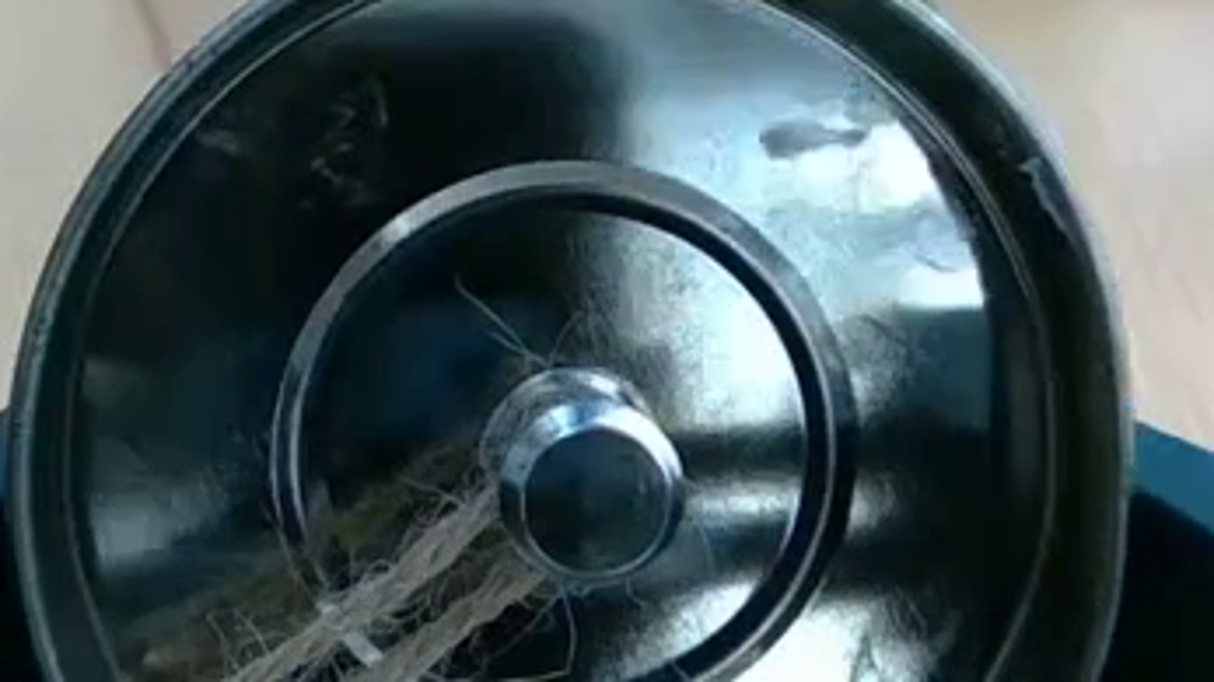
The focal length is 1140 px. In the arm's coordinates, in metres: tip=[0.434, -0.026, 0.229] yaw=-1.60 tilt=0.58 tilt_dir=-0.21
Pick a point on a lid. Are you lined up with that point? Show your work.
Lid: pixel (579, 208)
Spot straight below the gripper: (555, 419)
Error right in the picture ~ -0.005 m (measured in the arm's xy plane; from this camera angle, the point appears right of the landing spot)
Error up in the picture ~ 0.013 m
Picture right, in the arm's axes = (cos(yaw), sin(yaw)) = (cos(-1.60), sin(-1.60)) = (-0.029, -1.000)
Picture up, in the arm's axes = (-sin(yaw), cos(yaw)) = (1.000, -0.029)
Move = error right * picture right + error up * picture up = -0.005 * (-0.029, -1.000) + 0.013 * (1.000, -0.029) = (0.013, 0.005) m
New position = tip + move = (0.434, -0.026) + (0.013, 0.005) = (0.447, -0.021) m
Length of the move = sqrt(0.013**2 + 0.005**2) = 0.014 m
Lined up (within 0.02 m)? 0.014 < 0.02, so yes
